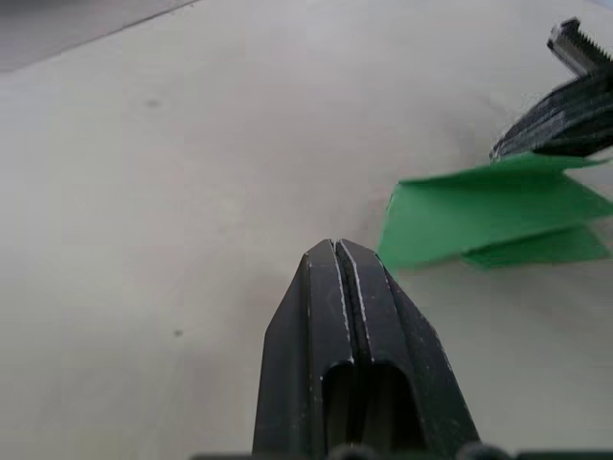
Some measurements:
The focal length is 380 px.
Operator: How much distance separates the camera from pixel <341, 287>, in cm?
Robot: It's roughly 6.9 centimeters from the lens.
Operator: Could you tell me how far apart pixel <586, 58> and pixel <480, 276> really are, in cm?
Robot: Roughly 12.9 centimeters in a straight line.
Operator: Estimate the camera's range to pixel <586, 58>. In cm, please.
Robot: 18.9 centimeters, roughly.
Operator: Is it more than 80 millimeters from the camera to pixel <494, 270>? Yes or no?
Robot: Yes.
